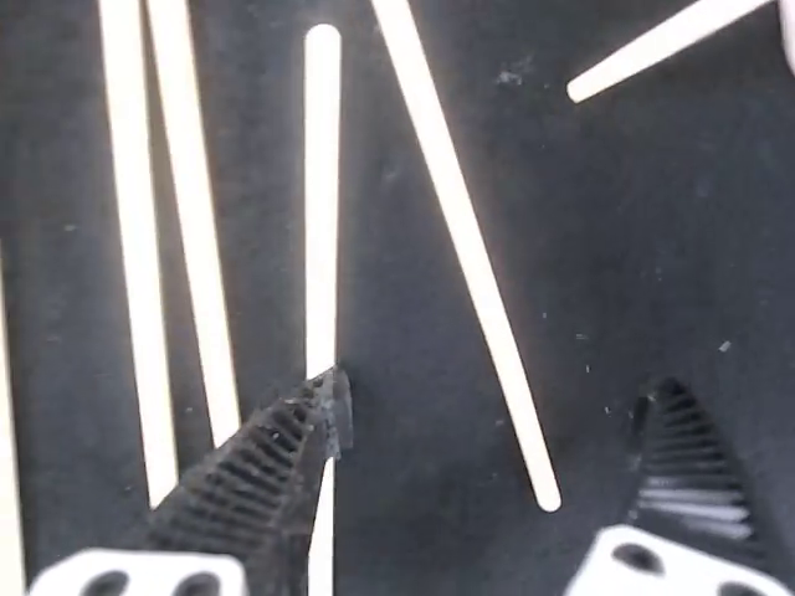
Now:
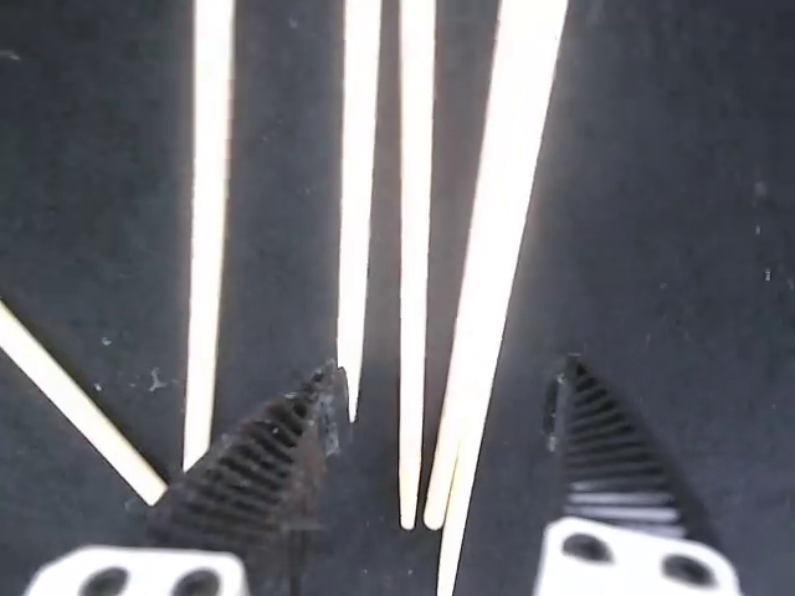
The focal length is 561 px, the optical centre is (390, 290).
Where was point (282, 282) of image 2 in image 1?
[88, 437]
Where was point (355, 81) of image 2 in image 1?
[135, 238]
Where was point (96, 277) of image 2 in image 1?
out of view
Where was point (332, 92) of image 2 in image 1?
[110, 250]
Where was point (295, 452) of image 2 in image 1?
on the gripper
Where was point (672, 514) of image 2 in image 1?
on the gripper
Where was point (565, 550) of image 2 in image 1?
on the gripper
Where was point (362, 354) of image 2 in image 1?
hidden
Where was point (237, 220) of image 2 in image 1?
[27, 381]
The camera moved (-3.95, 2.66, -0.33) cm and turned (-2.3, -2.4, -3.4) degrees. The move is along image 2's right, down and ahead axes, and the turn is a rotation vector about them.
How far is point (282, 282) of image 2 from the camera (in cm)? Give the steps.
Match in image 1: (88, 437)
Lens distortion: small
Without the rotation = (88, 437) rotated by (2.3, 2.4, 3.4) degrees = (113, 393)
Disparity in x = 113 - 282 = -169 px
Pixels from centre = 113 - 390 = -277 px
Depth = (focal length * move right - pixels from centre * move ahead) / disparity = (561 * (-3.95) - (-277) * (-0.33)) / (-169) = (-2215.95 - 91.41) / (-169) = -2307.36 / (-169) = 13.7 cm
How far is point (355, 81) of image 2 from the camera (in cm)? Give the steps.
Match in image 1: (135, 238)
Lens distortion: small
Without the rotation = (135, 238) rotated by (2.3, 2.4, 3.4) degrees = (166, 202)
Disparity in x = 166 - 355 = -189 px
Pixels from centre = 166 - 390 = -224 px
Depth = (focal length * move right - pixels from centre * move ahead) / disparity = (561 * (-3.95) - (-224) * (-0.33)) / (-189) = (-2215.95 - 73.92) / (-189) = -2289.87 / (-189) = 12.1 cm
